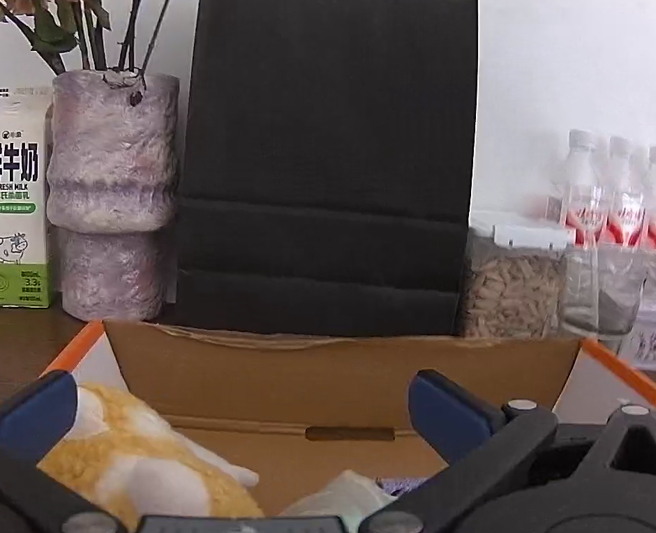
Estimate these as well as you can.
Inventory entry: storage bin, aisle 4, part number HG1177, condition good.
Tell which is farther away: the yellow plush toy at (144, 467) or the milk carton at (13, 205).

milk carton

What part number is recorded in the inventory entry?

The recorded part number is HG1177.

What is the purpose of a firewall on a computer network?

A firewall monitors network traffic and blocks connections that its security rules do not permit.

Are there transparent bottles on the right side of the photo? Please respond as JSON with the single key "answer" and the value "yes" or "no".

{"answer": "yes"}

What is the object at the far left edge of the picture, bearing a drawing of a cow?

It is a carton of milk.

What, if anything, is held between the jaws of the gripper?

Nothing; the jaws are open.

